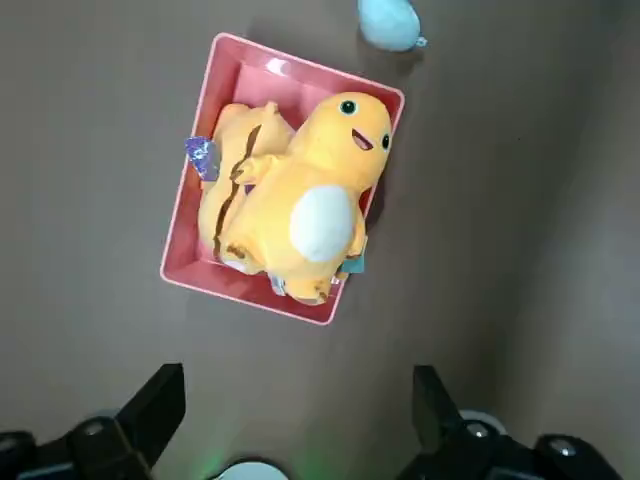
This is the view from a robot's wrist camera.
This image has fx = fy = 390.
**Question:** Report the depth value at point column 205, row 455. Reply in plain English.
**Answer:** Point column 205, row 455 lies at roughly 68.0 centimetres from the camera.

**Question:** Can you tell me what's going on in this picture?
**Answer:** A pink bin holding yellow plush toys sits on a grey surface, with a light blue object nearby and black gripper parts at the bottom edge.

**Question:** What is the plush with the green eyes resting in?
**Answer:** It is resting in a pink bin.

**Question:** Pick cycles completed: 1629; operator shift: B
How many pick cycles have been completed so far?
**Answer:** 1629 pick cycles

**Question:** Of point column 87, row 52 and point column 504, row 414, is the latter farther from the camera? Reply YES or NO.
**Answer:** YES

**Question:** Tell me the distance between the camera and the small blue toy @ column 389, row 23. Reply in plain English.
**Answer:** The small blue toy @ column 389, row 23 lies at roughly 48.7 centimetres from the camera.

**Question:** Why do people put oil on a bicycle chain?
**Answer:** Oil reduces friction and helps keep the chain from wearing out and rusting.

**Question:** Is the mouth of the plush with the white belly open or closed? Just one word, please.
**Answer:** Open

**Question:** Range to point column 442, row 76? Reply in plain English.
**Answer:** The range from the camera to point column 442, row 76 is 56.5 centimetres.

